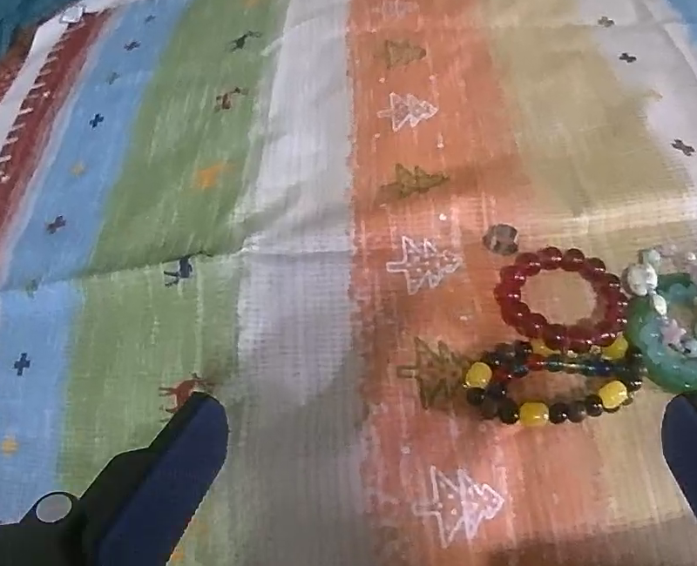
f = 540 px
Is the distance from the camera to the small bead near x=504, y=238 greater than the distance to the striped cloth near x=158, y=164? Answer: nope
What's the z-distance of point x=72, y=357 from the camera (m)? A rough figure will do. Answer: I'd say 0.30m.
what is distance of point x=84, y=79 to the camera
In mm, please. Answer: About 468mm.
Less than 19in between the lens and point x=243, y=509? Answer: yep
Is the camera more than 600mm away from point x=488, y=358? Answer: nope
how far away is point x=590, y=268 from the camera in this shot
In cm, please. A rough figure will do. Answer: Roughly 28cm from the viewpoint.
